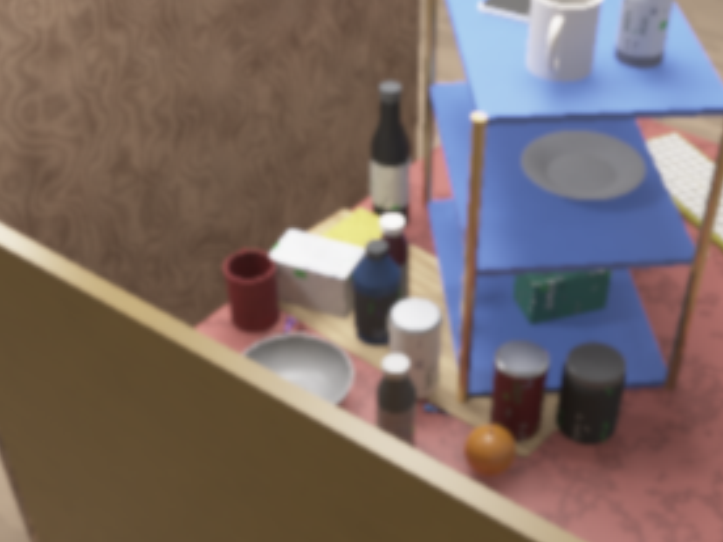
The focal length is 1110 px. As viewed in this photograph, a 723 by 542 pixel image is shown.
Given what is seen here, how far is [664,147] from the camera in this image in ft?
6.18

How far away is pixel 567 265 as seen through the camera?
1.32 m

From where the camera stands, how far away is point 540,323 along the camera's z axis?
154.4 centimetres

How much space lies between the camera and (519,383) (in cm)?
131.4

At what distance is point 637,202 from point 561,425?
0.30 meters

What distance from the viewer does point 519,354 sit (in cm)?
133.2

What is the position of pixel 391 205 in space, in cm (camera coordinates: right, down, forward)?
(4.8, -9.9, 171.3)

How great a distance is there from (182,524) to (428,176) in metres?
0.77

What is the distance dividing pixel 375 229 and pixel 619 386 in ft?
1.66

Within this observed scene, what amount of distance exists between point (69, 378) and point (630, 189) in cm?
71.8

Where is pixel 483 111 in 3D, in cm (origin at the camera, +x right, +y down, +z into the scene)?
(13.1, -16.8, 119.2)

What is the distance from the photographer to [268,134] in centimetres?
198.0

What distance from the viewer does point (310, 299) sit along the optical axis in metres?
1.58

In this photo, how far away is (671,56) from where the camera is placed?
1.28m

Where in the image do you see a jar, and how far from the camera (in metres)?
(590, 394), 1.315 metres
